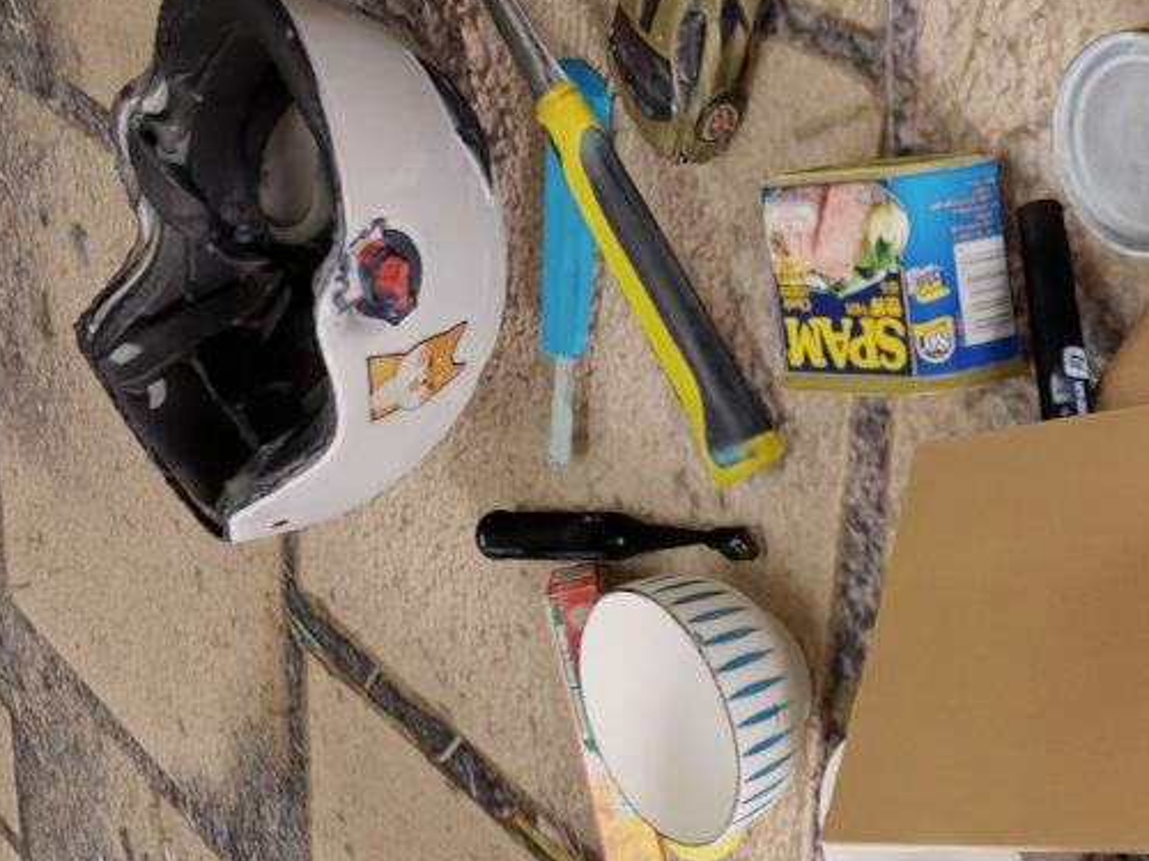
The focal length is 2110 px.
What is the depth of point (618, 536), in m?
0.983
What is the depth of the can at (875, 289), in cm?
78.6
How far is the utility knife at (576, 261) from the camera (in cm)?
98.2
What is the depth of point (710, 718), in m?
0.887
